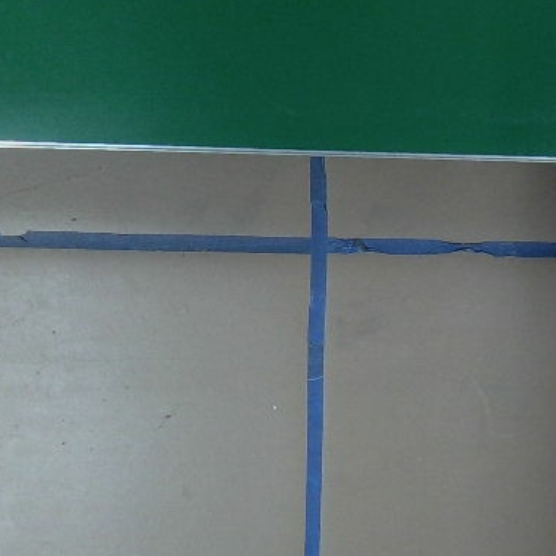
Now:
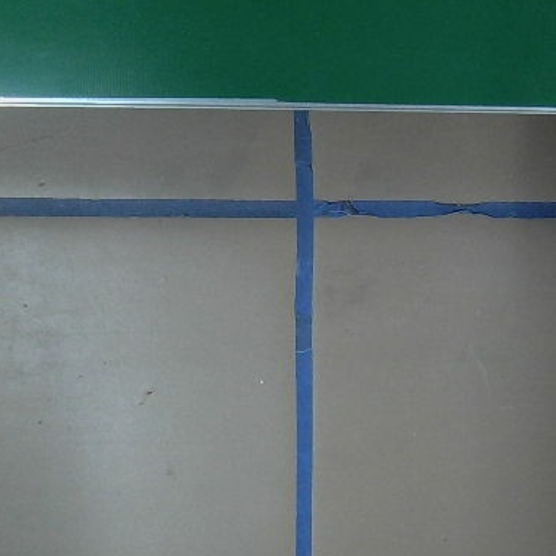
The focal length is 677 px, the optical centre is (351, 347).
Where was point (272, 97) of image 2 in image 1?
[287, 145]
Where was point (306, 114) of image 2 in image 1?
[321, 160]
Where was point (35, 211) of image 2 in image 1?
[67, 244]
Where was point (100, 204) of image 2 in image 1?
[128, 238]
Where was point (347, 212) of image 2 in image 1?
[358, 249]
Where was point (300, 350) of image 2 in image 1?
[312, 378]
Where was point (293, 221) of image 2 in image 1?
[307, 257]
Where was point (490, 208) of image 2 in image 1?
[492, 247]
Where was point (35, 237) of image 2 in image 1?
[66, 269]
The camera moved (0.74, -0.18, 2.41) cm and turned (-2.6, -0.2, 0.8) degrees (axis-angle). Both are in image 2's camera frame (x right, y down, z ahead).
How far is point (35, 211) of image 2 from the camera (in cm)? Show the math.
Same point in image 1: (67, 244)
Lens distortion: small
Corrected for the turn = (67, 244) rotated by (2.6, 0.2, -0.8) degrees = (66, 217)
Shift in x = 66 - 35 = 31 px
Pixels from centre = 66 - 351 = -285 px
Depth = (focal length · move right - pixels from centre · move ahead) / shift = (677 · 0.74 - (-285) · 2.41) / 31 = (500.98 - (-686.85)) / 31 = 1187.83 / 31 = 38.3 cm
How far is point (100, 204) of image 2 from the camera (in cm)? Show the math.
Same point in image 1: (128, 238)
Lens distortion: small
Corrected for the turn = (128, 238) rotated by (2.6, 0.2, -0.8) degrees = (127, 210)
Shift in x = 127 - 100 = 27 px
Pixels from centre = 127 - 351 = -224 px
Depth = (focal length · move right - pixels from centre · move ahead) / shift = (677 · 0.74 - (-224) · 2.41) / 27 = (500.98 - (-539.84)) / 27 = 1040.82 / 27 = 38.5 cm
